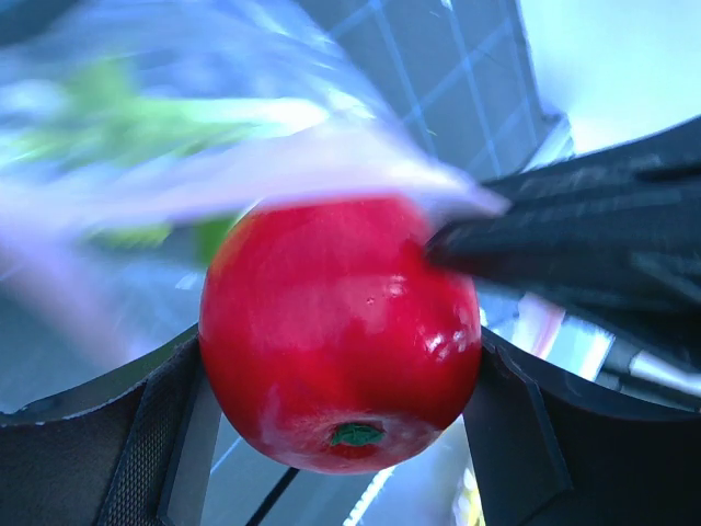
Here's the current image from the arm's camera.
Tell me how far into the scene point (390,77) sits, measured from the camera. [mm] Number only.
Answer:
420
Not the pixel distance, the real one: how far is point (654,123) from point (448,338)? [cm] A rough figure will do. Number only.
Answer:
69
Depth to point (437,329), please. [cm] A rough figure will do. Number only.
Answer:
9
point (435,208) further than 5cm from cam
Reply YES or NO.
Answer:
YES.
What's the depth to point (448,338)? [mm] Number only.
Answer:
97
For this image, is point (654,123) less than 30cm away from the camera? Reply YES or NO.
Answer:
NO.
